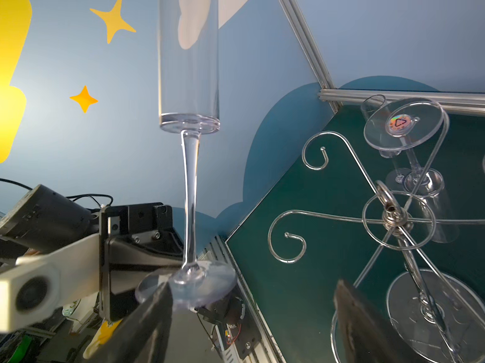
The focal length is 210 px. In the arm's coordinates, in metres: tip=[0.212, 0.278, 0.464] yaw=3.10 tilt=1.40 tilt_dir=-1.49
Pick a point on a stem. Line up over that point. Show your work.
Stem: at (190, 261)
Going straight down, the gripper lands: below the image
Error right in the image: about -0.060 m
Error up in the image: about 0.039 m
Image right, in the arm's axes = (cos(yaw), sin(yaw)) = (cos(3.10), sin(3.10)) = (-0.999, 0.042)
Image up, in the arm's axes = (-sin(yaw), cos(yaw)) = (-0.042, -0.999)
Move = error right * image right + error up * image up = -0.060 * (-0.999, 0.042) + 0.039 * (-0.042, -0.999) = (0.058, -0.041) m
New position = tip + move = (0.212, 0.278) + (0.058, -0.041) = (0.270, 0.237) m
Distance to move = sqrt(0.058^2 + (-0.041)^2) = 0.071 m
Lined up before the move (within 0.02 m)? 0.071 >= 0.02, so no
